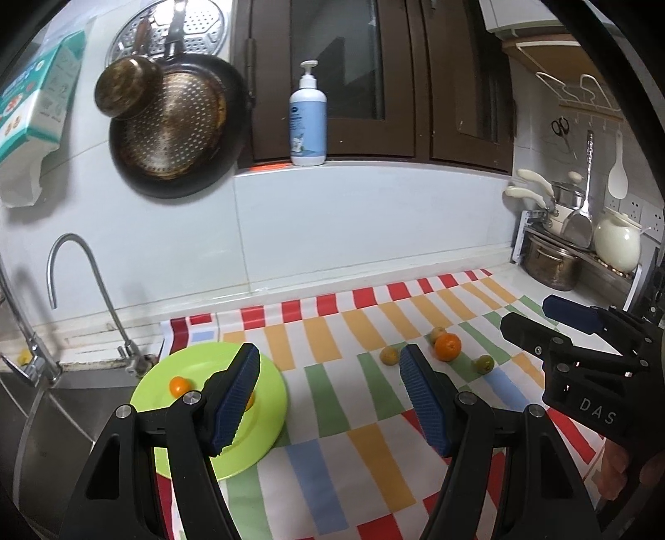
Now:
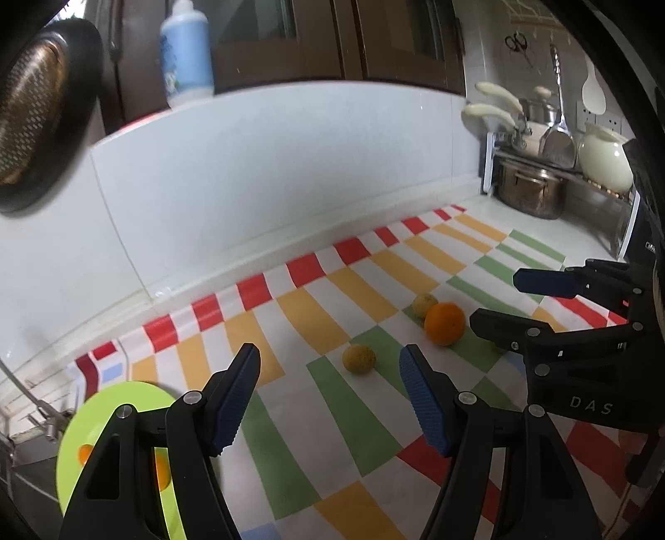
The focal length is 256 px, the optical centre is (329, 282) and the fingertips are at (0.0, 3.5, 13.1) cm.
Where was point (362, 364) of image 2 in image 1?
[391, 359]
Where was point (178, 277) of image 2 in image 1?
[276, 282]
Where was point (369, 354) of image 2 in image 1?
[397, 353]
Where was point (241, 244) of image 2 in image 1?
[325, 270]
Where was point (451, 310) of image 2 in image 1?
[452, 338]
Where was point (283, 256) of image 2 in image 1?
[351, 285]
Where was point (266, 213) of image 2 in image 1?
[346, 253]
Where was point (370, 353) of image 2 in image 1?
[397, 353]
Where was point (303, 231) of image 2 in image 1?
[368, 271]
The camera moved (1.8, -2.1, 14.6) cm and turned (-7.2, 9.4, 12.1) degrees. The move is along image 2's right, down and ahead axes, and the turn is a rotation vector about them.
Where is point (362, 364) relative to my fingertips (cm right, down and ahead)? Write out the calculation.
In image 1: (391, 359)
Lens distortion: small
Without the rotation = (391, 359) rotated by (7.2, -9.4, -12.1) degrees = (358, 314)
Parallax in y = 314 − 364 = -50 px
Pixels from centre = 314 − 282 = 32 px
Depth = (focal length × move down − pixels from centre × move ahead) / parallax = (256 × (-2.1) − 32 × 14.6) / (-50) = (-537.6 − 467.2) / (-50) = -1004.8 / (-50) = 20.1 cm
Right of the camera ≈ 2.7 cm
Down from the camera ≈ 6.7 cm
Offset = (right, down, depth) − fingertips = (2.7, 6.7, 20.1) − (0.0, 3.5, 13.1) = (2.7, 3.2, 7.0) cm
Between the fingers? no
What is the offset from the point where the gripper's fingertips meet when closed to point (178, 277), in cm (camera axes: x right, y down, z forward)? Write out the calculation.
In image 1: (276, 282)
Lens distortion: too large to triangulate
Depth ≈ 27.7 cm
Right of the camera ≈ -18.6 cm
Down from the camera ≈ -0.6 cm
Offset = (right, down, depth) − fingertips = (-18.6, -0.6, 27.7) − (0.0, 3.5, 13.1) = (-18.6, -4.1, 14.6) cm
Between the fingers? no
